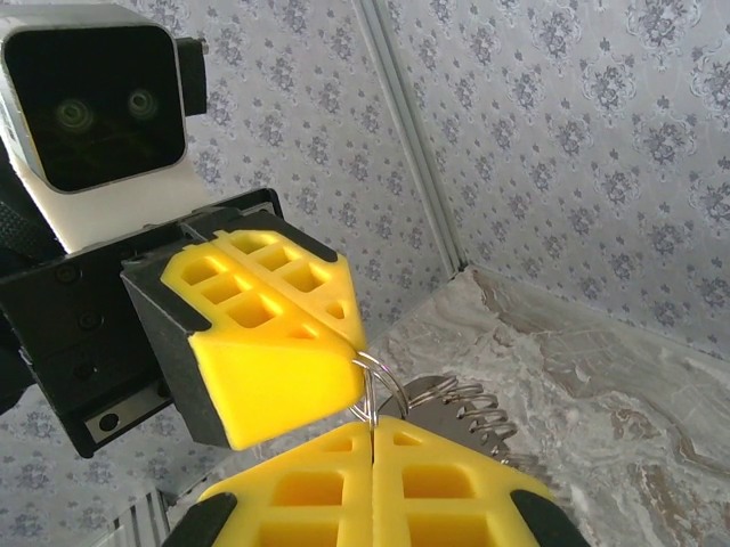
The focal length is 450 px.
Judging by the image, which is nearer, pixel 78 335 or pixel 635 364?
pixel 78 335

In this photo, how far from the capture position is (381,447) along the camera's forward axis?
78mm

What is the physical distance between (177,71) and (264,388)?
95 millimetres

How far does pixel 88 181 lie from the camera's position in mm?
126

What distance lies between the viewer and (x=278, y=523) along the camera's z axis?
0.059 meters

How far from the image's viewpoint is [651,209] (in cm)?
54.9

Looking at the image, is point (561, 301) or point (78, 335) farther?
point (561, 301)

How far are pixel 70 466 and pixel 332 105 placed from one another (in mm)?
711

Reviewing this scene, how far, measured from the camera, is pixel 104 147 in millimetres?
125

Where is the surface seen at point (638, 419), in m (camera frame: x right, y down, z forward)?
(0.342, 0.184, 0.556)

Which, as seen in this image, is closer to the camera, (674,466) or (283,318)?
(283,318)

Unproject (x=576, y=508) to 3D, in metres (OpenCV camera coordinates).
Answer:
(0.240, 0.269, 0.504)

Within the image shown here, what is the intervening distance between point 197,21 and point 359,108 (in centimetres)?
28.2

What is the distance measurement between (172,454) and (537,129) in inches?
31.10

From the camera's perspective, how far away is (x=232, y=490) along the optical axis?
6.5 cm

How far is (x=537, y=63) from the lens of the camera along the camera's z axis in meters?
0.556

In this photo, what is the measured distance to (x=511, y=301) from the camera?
81.1cm
